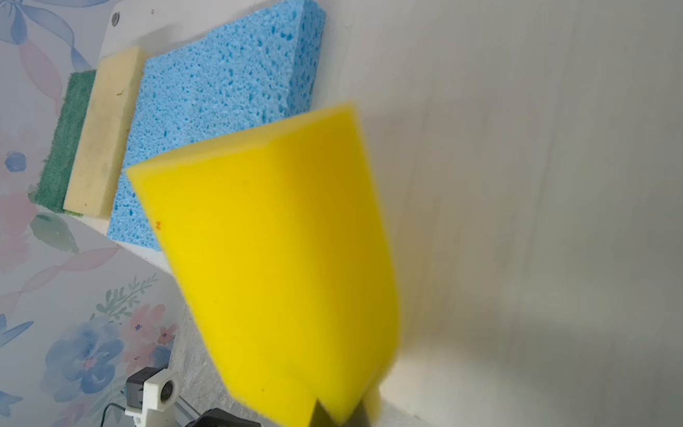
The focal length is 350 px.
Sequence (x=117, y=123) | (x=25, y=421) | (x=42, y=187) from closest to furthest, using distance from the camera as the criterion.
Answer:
(x=117, y=123)
(x=42, y=187)
(x=25, y=421)

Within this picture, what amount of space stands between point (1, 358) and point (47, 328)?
7.0cm

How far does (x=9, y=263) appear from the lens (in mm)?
568

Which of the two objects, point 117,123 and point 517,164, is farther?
point 117,123

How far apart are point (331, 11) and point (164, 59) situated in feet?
0.425

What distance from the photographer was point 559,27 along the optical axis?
10.8cm

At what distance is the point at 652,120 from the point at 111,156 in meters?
0.277

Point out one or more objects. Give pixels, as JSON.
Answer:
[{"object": "bright yellow sponge", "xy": [272, 263]}]

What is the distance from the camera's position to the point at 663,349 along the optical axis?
83 millimetres

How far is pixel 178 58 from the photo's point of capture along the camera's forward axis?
22.0 centimetres

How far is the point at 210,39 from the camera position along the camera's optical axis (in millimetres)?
195

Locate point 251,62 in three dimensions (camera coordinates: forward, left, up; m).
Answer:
(0.172, 0.045, 0.070)

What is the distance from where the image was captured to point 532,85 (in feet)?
0.361

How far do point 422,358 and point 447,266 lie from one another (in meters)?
0.029

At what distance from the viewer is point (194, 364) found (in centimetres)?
71.7

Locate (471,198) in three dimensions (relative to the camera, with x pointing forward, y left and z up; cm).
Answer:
(11.4, -4.3, 0.5)

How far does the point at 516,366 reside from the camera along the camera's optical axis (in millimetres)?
99

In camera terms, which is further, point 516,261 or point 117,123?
point 117,123
